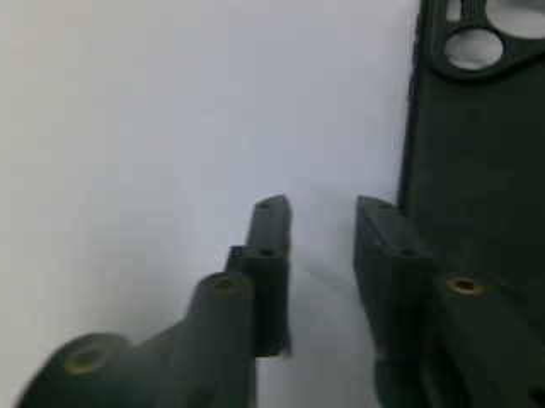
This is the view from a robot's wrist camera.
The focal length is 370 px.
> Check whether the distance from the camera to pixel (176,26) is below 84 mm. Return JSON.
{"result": false}
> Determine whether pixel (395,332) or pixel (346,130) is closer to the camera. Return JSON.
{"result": "pixel (395,332)"}
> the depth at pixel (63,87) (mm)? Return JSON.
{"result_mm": 191}
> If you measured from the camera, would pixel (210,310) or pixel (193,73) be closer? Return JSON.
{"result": "pixel (210,310)"}
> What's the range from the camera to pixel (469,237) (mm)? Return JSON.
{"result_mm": 86}
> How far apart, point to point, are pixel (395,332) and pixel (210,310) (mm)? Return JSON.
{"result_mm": 35}
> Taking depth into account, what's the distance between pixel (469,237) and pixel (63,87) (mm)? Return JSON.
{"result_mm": 197}
